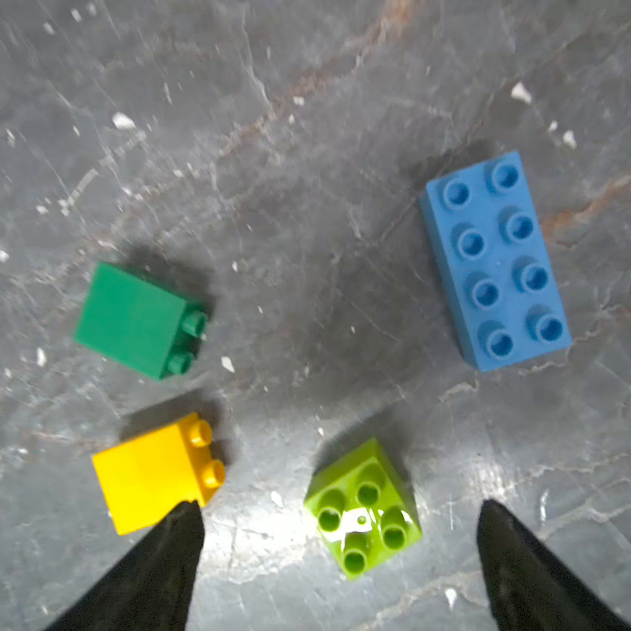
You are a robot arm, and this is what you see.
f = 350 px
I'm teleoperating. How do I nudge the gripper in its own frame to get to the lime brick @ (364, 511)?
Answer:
right: 0.6 centimetres / down: 2.6 centimetres / forward: 2.0 centimetres
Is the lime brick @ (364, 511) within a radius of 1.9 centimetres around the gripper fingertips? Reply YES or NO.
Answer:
NO
